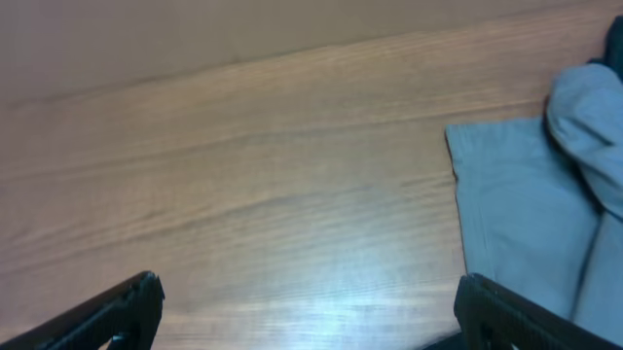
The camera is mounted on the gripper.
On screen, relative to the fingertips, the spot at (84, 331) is lower.
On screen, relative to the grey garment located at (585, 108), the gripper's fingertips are lower.
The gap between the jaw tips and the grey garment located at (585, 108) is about 13.8in.
